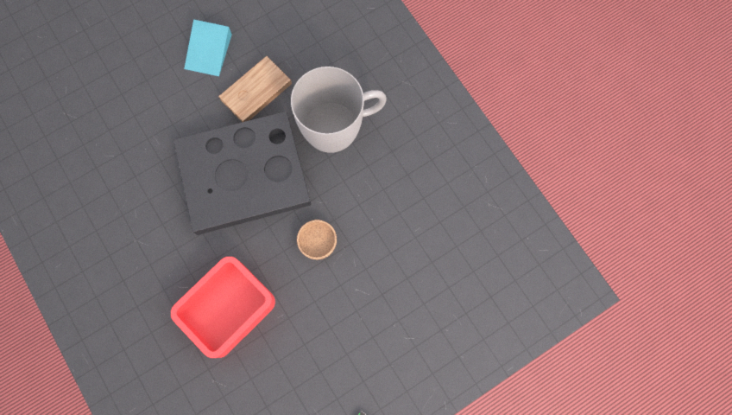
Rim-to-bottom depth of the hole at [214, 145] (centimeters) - 0.8 centimetres
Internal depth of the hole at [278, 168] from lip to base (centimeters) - 0.6 centimetres
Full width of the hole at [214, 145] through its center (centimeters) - 2.4 centimetres
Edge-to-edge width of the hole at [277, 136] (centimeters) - 2.4 centimetres
